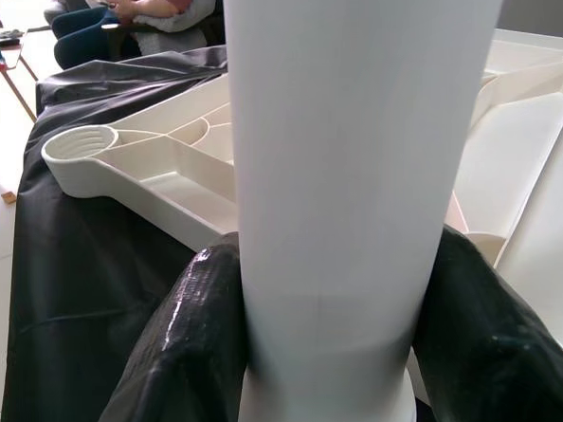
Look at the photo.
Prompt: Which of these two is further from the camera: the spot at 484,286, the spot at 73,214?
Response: The spot at 73,214.

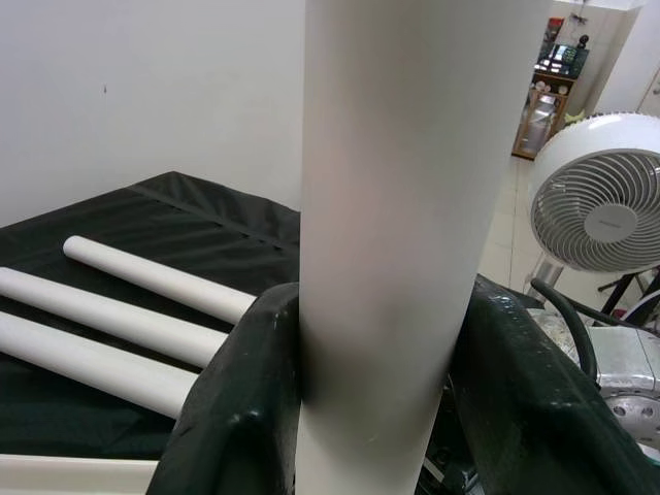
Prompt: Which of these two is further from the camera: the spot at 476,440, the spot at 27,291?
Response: The spot at 27,291.

